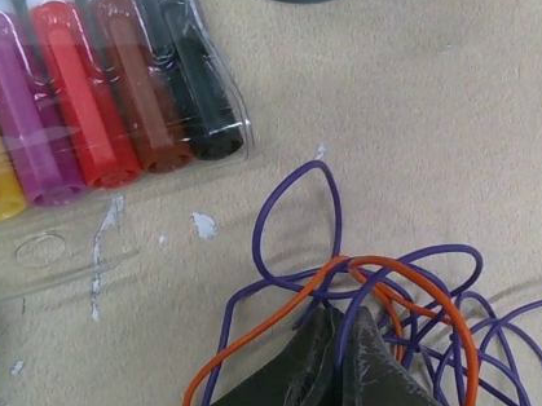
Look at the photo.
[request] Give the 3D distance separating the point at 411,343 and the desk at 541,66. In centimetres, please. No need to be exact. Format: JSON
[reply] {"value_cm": 10}
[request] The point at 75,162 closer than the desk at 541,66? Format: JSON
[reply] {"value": true}
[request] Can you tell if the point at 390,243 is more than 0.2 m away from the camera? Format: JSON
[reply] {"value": false}
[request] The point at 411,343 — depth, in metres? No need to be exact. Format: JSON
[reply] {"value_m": 0.15}
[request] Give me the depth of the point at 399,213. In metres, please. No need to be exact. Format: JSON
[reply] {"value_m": 0.16}
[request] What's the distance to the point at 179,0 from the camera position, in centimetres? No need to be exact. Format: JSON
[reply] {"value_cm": 14}
